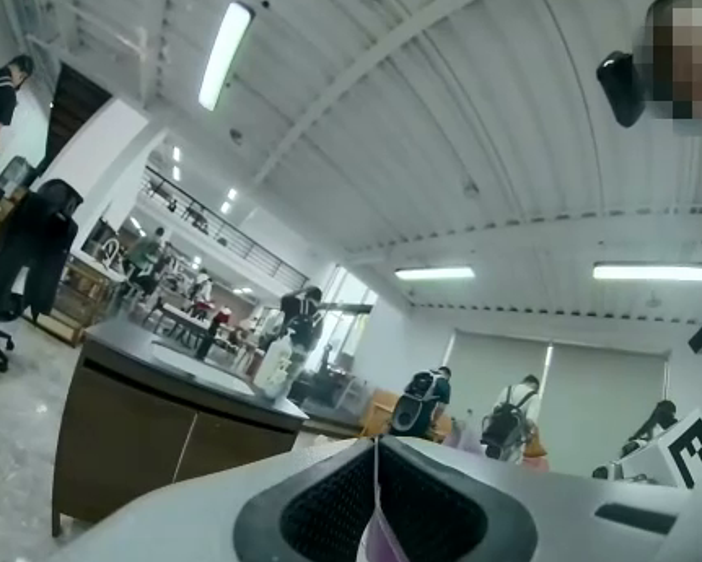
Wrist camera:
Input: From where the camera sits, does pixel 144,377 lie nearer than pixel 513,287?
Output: yes
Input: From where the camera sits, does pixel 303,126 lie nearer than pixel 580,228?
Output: no
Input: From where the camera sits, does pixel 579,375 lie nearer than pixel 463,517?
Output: no
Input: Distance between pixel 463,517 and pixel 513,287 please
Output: around 375 cm
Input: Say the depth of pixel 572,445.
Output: around 211 cm
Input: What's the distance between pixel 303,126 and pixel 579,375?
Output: around 463 cm
